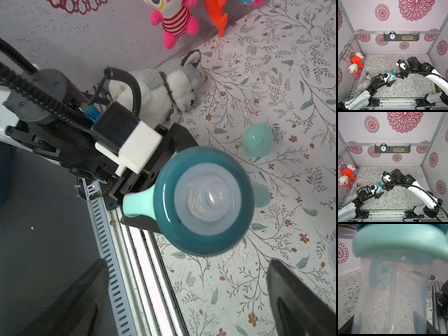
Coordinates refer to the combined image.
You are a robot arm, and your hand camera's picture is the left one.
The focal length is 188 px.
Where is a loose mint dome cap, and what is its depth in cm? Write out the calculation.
Pixel: (257, 140)
Edges: (252, 124), (261, 157)
Span in the image = sqrt((261 - 252)^2 + (157 - 124)^2) = 34 px
Physical span: about 7.2 cm
Depth = focal length * physical span / span in the image = 188 * 7.2 / 34 = 39.8 cm
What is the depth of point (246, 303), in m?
0.35
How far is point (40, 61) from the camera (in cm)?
52.7
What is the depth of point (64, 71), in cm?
57.6
